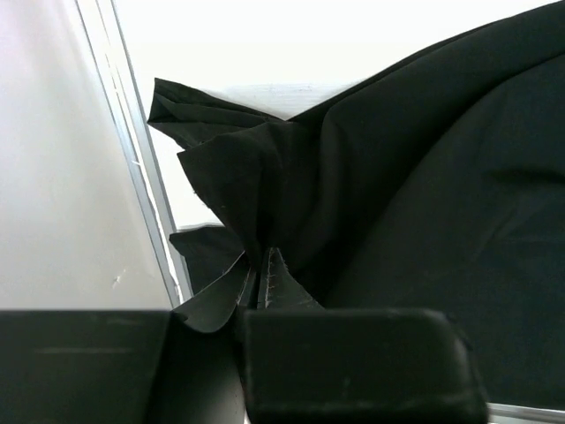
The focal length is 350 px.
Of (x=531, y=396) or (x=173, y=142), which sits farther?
(x=531, y=396)

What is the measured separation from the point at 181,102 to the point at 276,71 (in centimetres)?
7.1

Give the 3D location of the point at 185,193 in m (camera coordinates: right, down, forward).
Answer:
(-0.079, -0.019, 0.306)

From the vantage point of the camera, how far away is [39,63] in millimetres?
246

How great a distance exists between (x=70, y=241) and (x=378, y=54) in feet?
0.895

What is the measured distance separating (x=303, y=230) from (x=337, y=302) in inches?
3.45

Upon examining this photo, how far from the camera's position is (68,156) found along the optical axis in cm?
27.6

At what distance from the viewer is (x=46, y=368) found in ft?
0.103

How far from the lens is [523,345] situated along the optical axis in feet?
1.006

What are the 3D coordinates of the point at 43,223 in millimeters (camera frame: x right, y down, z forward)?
(-174, 6, 257)

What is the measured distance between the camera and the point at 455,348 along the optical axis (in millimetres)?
33

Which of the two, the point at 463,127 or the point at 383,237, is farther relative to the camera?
the point at 383,237

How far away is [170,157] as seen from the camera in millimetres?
291

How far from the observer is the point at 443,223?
24.8 centimetres

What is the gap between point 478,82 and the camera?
0.197 metres

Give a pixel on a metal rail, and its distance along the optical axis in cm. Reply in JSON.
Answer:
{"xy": [146, 195], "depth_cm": 33.4}

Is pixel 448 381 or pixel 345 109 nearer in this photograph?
pixel 448 381

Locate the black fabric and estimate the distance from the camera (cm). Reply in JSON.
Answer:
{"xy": [425, 203], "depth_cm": 24.0}

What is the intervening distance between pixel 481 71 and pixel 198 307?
0.203 metres
